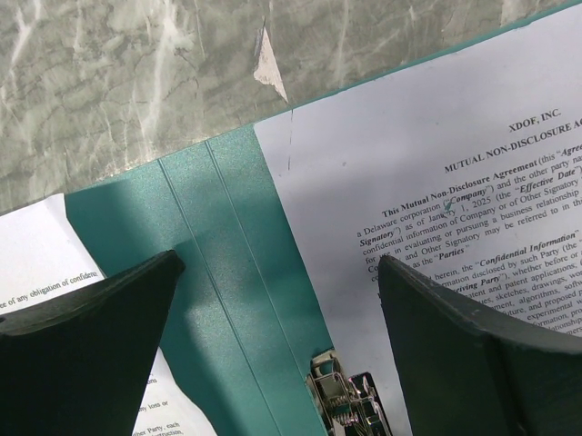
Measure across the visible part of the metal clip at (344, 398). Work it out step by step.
Real size ≈ 2.8 cm
Endpoints: (317, 408), (374, 388)
Apparent size = √((374 - 317)² + (408 - 388)²) = 60 px
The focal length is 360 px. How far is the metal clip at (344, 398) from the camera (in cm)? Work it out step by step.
Distance from the camera = focal length × real size / apparent size = 360 × 2.8 / 60 = 16.8 cm
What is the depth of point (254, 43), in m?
0.135
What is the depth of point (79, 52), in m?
0.136
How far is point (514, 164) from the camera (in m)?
0.141
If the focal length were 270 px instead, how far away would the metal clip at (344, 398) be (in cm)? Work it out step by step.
Distance from the camera = focal length × real size / apparent size = 270 × 2.8 / 60 = 12.6 cm
